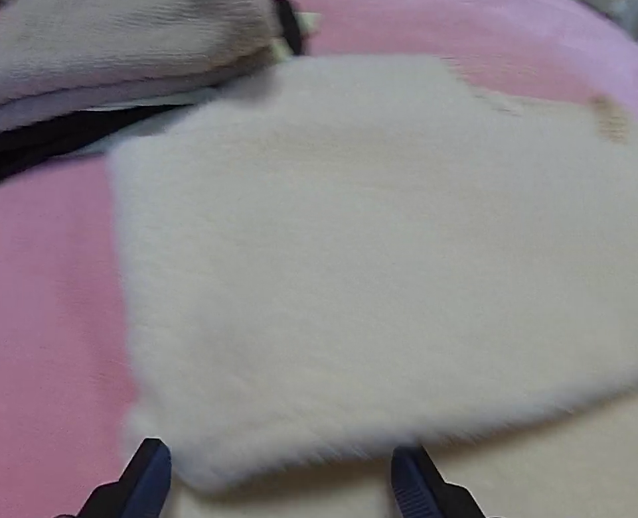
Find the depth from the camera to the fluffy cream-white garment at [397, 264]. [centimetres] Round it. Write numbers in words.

fourteen centimetres

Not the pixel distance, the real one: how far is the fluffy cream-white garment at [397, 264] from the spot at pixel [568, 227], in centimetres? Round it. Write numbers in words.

ten centimetres

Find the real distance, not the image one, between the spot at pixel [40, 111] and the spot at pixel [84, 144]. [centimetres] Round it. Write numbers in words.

four centimetres

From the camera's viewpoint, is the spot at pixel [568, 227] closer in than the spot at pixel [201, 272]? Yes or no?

no

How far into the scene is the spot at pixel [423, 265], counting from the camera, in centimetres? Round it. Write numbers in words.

fifteen centimetres

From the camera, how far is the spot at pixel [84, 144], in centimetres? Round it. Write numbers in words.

twenty-one centimetres

